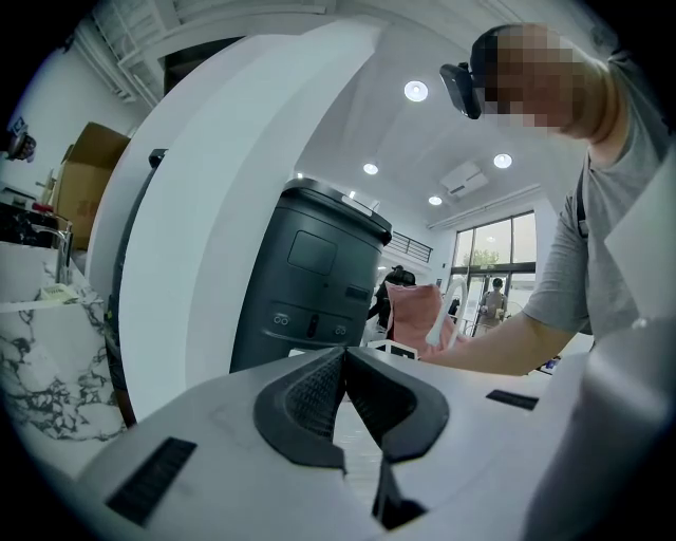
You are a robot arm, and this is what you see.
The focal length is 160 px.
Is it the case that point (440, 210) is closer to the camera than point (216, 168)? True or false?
False.
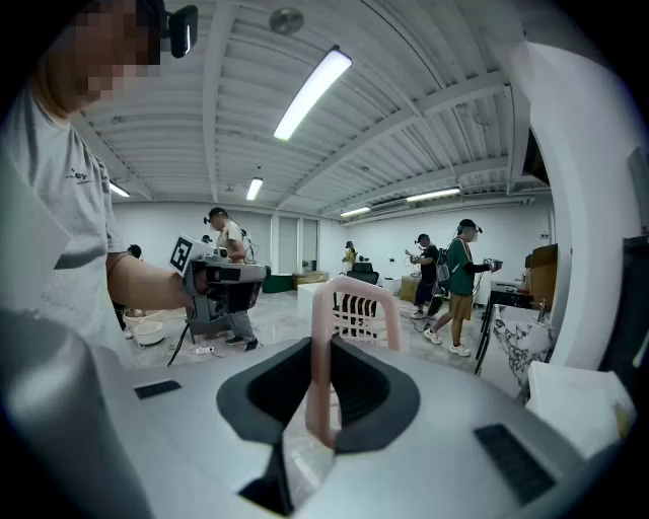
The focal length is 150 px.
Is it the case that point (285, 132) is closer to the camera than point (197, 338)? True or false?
True.
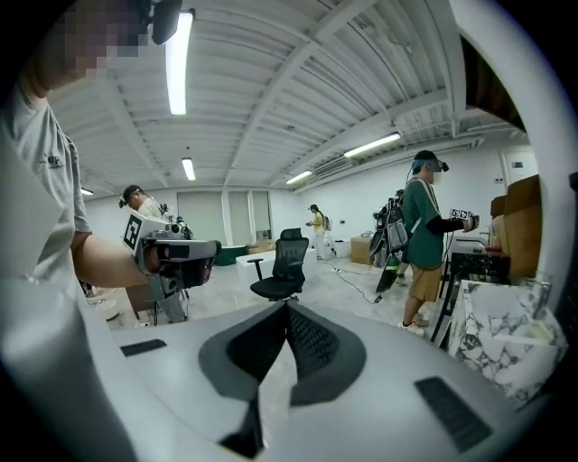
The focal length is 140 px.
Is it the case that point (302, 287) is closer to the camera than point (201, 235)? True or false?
True.
